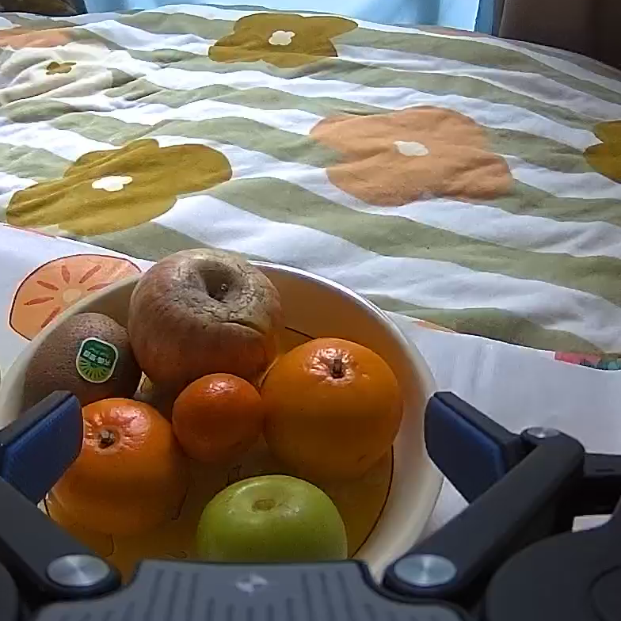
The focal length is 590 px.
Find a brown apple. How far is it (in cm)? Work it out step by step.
Position in the image: (205, 319)
Opposite edges: (131, 347), (279, 295)
Span in pixels = sqrt((279 - 131)**2 + (347 - 295)**2) = 157 px
Actual span ~ 7.0 cm
Distance from the camera = focal length * actual span / span in pixels = 590 * 7.0 / 157 = 26.3 cm
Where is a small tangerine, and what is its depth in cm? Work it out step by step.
Position in the image: (217, 416)
Opposite edges: (185, 451), (251, 385)
Span in pixels = sqrt((251 - 185)**2 + (451 - 385)**2) = 93 px
Actual span ~ 3.7 cm
Distance from the camera = focal length * actual span / span in pixels = 590 * 3.7 / 93 = 23.5 cm
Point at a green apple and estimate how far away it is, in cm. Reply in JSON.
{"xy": [272, 521], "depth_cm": 18.2}
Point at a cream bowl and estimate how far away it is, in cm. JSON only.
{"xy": [415, 359], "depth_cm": 25.4}
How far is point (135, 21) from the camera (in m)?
1.260
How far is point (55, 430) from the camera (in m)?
0.116
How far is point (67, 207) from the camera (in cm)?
73.9
